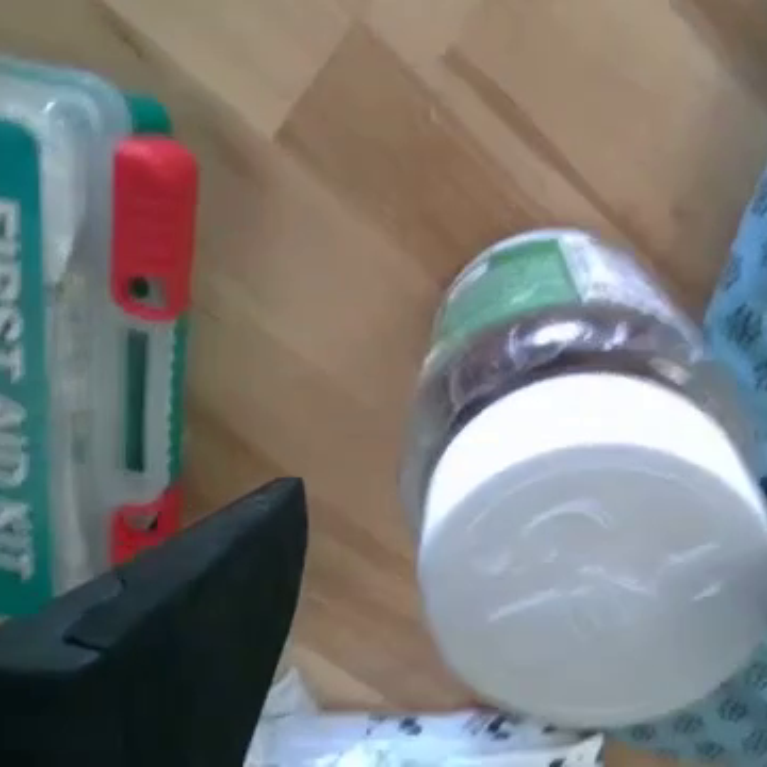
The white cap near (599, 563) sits 19 mm from the gripper's fingertips.
